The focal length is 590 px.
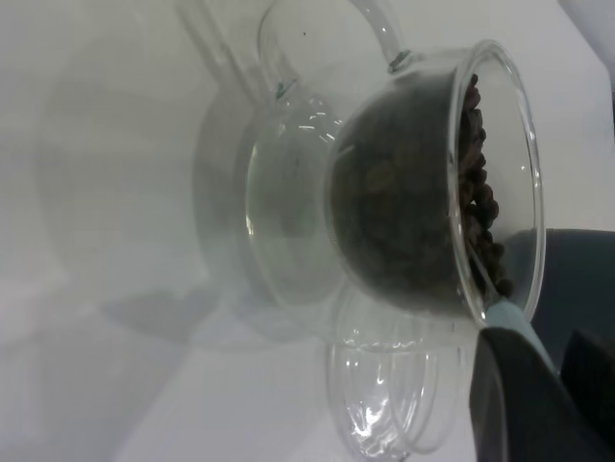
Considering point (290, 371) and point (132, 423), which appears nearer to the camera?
point (132, 423)

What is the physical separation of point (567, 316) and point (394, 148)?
0.734 feet

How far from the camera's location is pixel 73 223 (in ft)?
0.503

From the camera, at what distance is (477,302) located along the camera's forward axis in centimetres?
16.5

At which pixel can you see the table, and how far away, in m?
(115, 240), 0.163 m

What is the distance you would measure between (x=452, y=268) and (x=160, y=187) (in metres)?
0.088

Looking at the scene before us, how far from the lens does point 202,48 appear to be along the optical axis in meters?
0.193

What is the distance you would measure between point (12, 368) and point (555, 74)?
569mm

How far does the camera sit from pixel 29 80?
5.73 inches

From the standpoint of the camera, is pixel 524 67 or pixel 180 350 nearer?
pixel 180 350

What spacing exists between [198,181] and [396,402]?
0.518 ft

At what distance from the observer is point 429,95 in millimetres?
164

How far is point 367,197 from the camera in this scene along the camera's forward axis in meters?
0.172

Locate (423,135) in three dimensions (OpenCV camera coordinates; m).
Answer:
(0.030, -0.028, 0.160)

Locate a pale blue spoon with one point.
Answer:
(513, 322)

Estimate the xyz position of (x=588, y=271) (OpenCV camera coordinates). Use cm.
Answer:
(15.6, 1.9, 33.9)

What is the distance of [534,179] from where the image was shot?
23.8 centimetres

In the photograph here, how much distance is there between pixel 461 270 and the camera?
6.29 inches

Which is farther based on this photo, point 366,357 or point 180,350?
point 366,357
